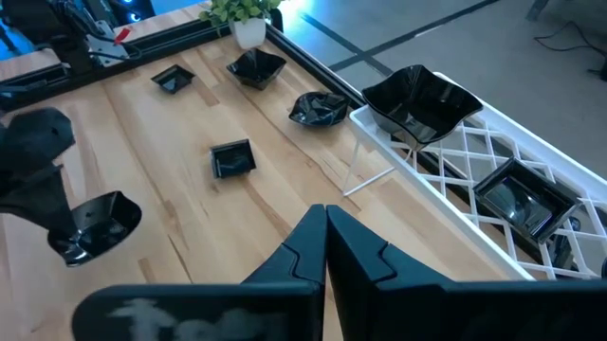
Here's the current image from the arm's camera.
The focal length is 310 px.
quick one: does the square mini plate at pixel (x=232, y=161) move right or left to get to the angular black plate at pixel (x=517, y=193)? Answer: right
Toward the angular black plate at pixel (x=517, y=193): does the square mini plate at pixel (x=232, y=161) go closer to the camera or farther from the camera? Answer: closer
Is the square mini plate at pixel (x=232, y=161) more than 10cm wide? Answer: no
